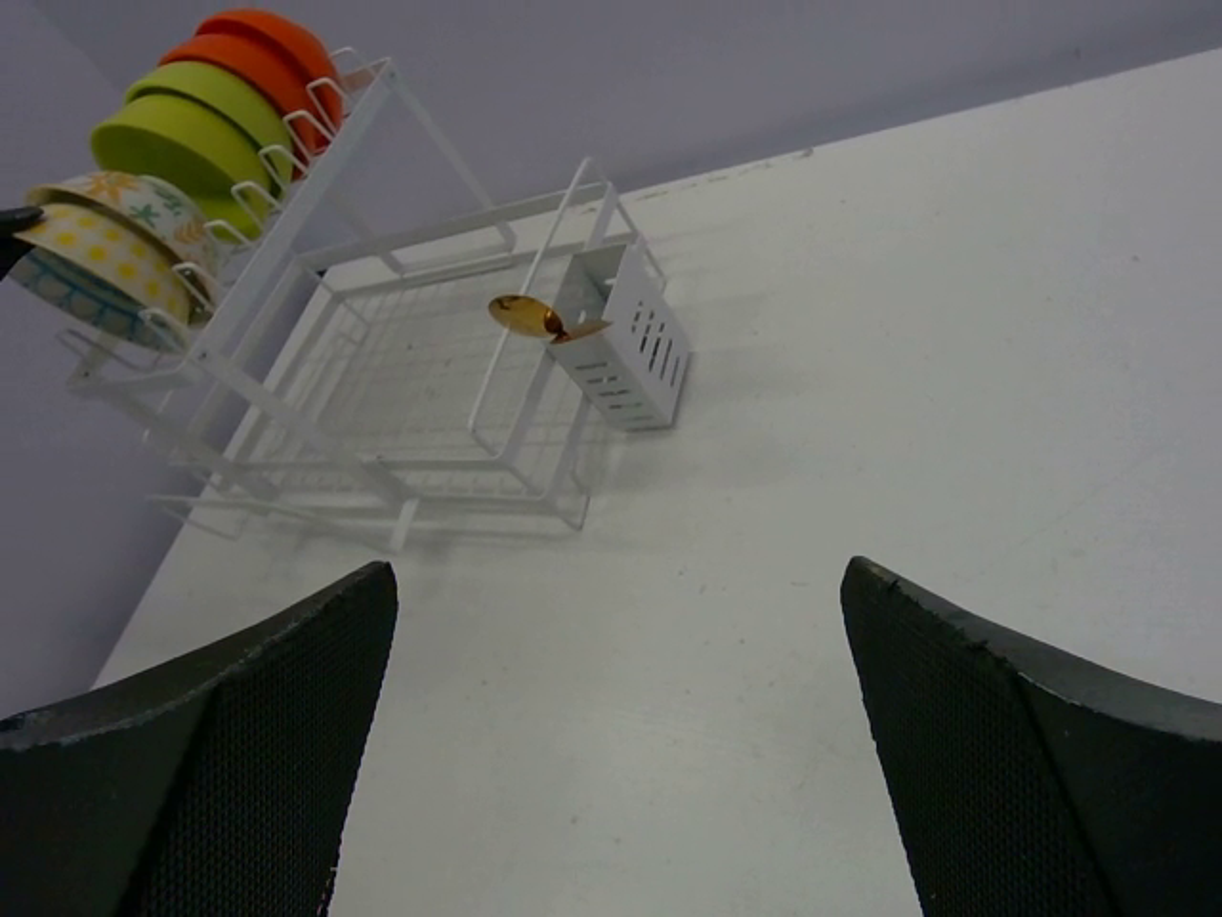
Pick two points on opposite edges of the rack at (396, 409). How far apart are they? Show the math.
True size ≈ 32.8 cm
Opposite edges: (233, 193), (575, 529)
Size in the image = √((575 - 233)² + (529 - 193)²) = 479 px
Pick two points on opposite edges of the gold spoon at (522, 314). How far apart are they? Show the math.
True size ≈ 4.3 cm
Opposite edges: (490, 308), (561, 322)
Size in the image = √((561 - 490)² + (322 - 308)²) = 72 px
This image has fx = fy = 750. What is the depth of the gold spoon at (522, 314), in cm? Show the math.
Distance = focal length × true size / size in the image = 750 × 4.3 / 72 = 44.8 cm
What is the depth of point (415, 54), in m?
0.710
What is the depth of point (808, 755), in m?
0.404
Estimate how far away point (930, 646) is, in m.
0.108
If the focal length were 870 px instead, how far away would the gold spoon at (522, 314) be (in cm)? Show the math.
Distance = focal length × true size / size in the image = 870 × 4.3 / 72 = 52.0 cm
